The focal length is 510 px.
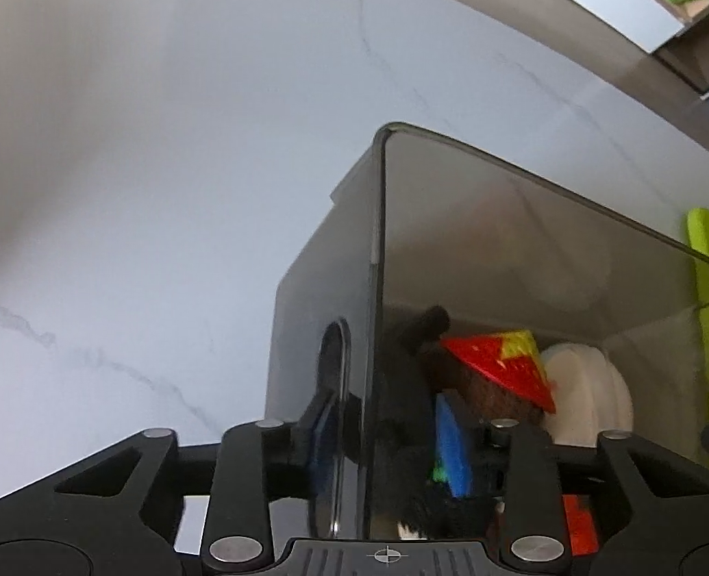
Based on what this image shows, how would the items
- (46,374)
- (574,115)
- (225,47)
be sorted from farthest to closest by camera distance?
(574,115)
(225,47)
(46,374)

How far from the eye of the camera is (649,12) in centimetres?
143.5

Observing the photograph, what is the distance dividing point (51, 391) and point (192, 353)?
3.11 inches

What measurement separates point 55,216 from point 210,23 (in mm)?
184

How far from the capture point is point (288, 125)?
332mm

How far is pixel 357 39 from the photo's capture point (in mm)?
387

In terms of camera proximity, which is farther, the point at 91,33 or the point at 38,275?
the point at 91,33

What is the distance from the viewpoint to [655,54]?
163.1 centimetres

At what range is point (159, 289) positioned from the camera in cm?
26.3

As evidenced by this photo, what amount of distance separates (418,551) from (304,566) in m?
0.015

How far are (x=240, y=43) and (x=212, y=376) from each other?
9.26 inches

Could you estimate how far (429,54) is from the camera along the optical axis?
0.419m

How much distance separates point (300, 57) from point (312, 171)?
0.332ft

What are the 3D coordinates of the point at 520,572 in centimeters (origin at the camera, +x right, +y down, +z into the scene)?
(2.1, 3.7, 5.7)

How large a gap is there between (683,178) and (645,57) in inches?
57.67

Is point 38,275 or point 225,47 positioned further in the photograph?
point 225,47

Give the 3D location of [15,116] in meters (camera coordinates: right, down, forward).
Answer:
(-0.209, -0.103, 0.251)

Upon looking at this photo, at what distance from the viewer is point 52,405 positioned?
0.722 ft

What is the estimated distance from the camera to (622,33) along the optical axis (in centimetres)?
157.6

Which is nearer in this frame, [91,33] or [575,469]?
[575,469]

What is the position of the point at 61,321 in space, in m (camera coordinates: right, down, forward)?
(-0.151, 0.017, 0.235)

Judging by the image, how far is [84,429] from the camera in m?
0.224

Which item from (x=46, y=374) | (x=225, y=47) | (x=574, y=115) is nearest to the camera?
(x=46, y=374)
